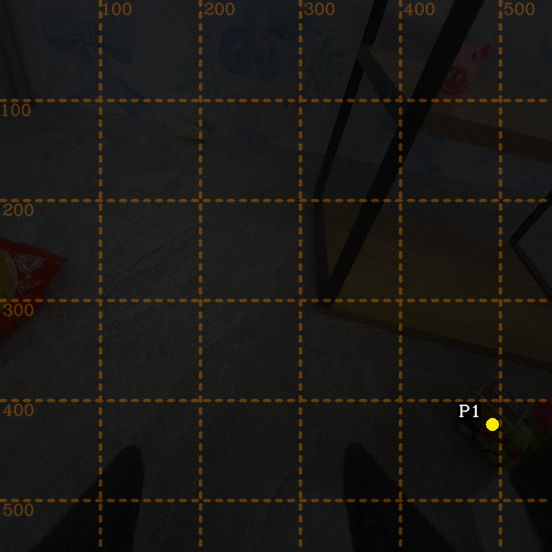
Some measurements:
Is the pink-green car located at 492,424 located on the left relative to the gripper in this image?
no
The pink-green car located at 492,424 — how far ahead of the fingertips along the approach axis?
92mm
